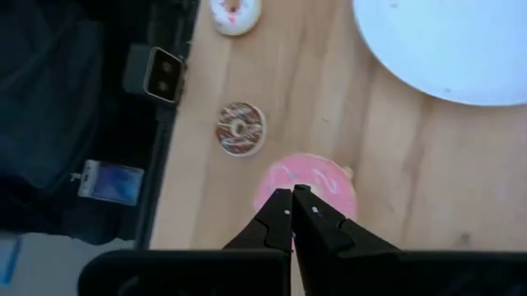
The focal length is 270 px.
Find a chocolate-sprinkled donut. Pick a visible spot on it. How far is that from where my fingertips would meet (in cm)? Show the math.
Where the fingertips would meet: at (290, 194), depth: about 10.9 cm
Chocolate-sprinkled donut: at (240, 127), depth: about 24.0 cm
Forward = object depth - fingertip depth = 24.0 - 10.9 = 13.1 cm
Right of the fingertips: about -3.3 cm
Down from the fingertips: about -3.8 cm
Total distance = sqrt(forward^2 + right^2 + down^2) = sqrt(13.1^2 + (-3.3)^2 + (-3.8)^2) = 14.0 cm
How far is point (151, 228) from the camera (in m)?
0.27
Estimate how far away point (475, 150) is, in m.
0.21
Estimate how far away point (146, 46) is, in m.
0.23
